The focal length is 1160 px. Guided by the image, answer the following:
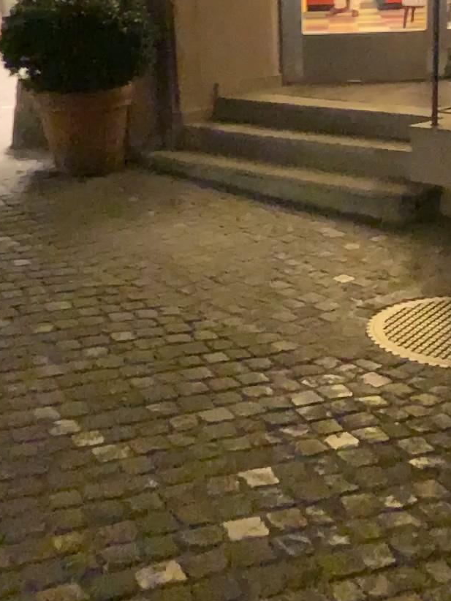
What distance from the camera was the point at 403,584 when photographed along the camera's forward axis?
2.51m

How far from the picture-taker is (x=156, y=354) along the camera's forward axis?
12.5 feet

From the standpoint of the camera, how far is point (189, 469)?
3.04 m

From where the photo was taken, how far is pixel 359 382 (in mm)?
3574

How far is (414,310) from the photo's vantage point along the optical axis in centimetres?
417

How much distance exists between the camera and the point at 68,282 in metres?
4.55

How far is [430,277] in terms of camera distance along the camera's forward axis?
4.55m
